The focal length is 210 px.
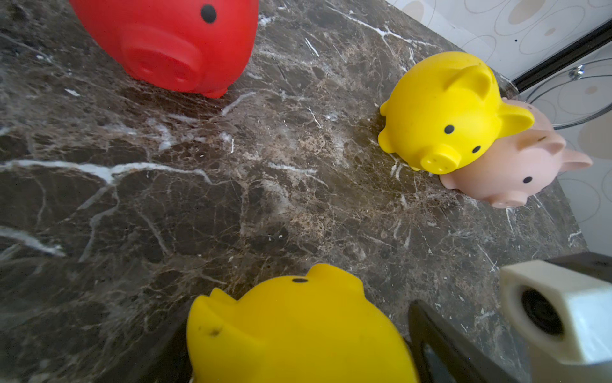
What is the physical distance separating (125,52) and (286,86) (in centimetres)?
14.0

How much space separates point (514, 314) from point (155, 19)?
0.225 meters

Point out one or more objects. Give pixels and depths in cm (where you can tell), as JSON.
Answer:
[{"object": "pale pink piggy bank", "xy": [516, 172], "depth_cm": 22.2}, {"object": "red piggy bank", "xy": [166, 42], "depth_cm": 10.9}, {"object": "pig", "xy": [297, 331]}]

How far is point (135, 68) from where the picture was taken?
0.385ft

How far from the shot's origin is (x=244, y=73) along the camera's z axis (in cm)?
20.5

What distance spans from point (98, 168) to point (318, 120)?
0.182 metres

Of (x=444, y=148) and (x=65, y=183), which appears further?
(x=444, y=148)

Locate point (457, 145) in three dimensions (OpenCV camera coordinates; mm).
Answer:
(142, -39, 197)

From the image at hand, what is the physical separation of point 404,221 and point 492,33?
1.843 ft

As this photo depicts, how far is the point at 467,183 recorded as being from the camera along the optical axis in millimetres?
258

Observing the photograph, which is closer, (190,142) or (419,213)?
(190,142)

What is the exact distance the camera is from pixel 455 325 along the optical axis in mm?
223

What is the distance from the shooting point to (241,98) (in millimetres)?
195

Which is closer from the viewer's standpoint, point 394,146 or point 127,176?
point 127,176

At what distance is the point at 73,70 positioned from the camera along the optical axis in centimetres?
14.5

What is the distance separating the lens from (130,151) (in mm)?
145

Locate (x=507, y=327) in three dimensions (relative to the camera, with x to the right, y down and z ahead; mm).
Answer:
(245, 154, 257)

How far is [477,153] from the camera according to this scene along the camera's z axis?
0.671 ft
